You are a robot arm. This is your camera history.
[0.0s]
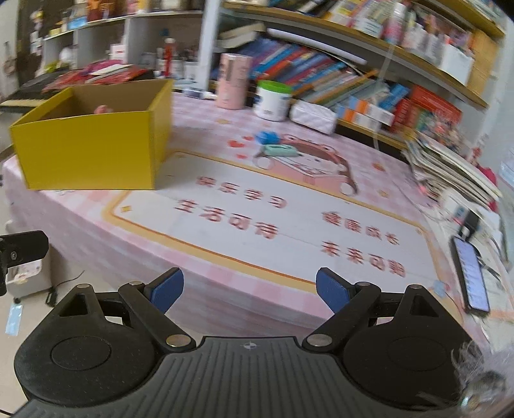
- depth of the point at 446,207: 40.0 centimeters
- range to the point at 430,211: 42.8 centimeters
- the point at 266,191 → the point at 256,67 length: 55.4 centimeters
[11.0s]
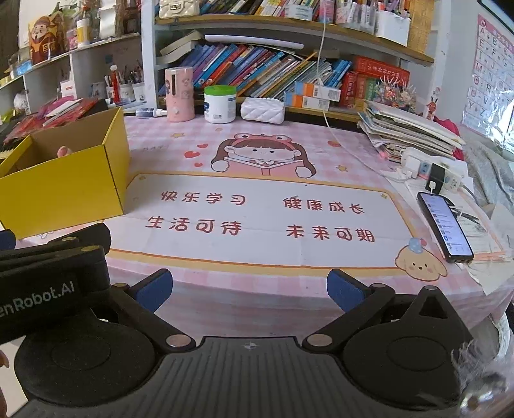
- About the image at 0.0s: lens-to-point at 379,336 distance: 5.3 centimeters
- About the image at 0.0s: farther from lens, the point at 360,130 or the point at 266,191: the point at 360,130
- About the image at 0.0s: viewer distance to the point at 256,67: 69.0 centimeters
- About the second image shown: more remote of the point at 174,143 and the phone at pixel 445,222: the point at 174,143
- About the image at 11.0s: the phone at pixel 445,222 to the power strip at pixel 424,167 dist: 19.3 centimeters
